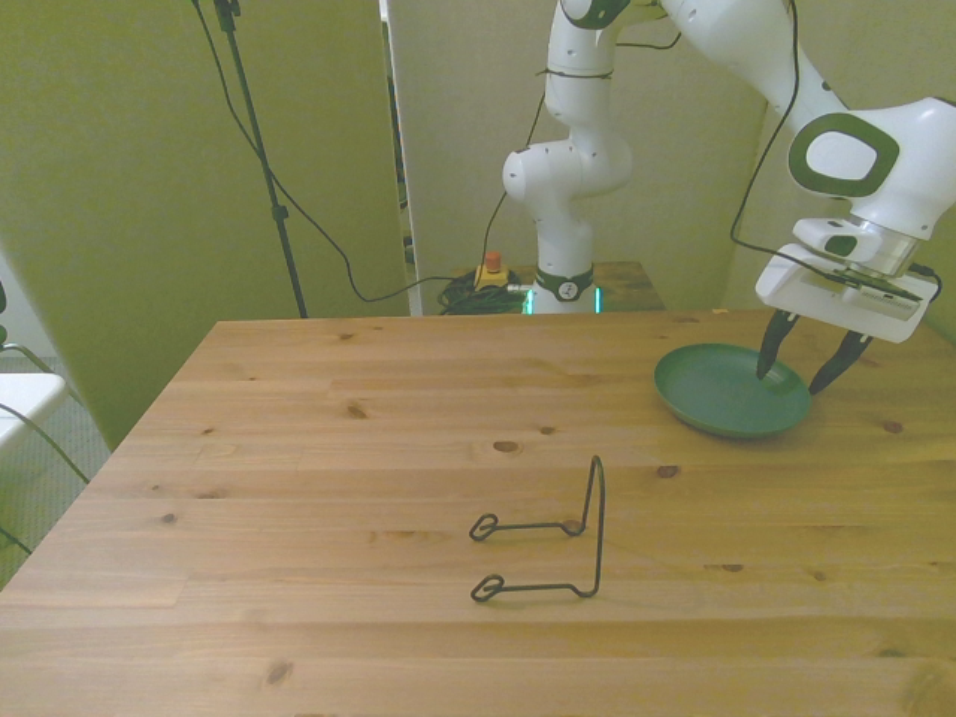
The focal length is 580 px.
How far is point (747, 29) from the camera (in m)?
0.690
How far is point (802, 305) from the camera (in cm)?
69.3
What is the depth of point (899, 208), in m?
0.621
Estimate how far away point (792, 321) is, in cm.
71.1
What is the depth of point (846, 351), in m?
0.729
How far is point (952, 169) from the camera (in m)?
0.590
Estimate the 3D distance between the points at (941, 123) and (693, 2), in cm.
30.6
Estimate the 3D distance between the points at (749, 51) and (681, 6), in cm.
10.0
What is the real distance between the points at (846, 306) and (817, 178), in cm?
15.7
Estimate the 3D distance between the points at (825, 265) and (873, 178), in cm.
9.9
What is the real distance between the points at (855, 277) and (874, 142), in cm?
14.6
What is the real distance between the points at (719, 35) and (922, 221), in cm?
31.7
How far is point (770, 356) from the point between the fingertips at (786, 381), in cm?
5.7
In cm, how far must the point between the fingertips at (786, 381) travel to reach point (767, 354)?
6.1
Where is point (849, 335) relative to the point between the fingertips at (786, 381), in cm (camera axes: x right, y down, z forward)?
6.2, -6.0, -3.2
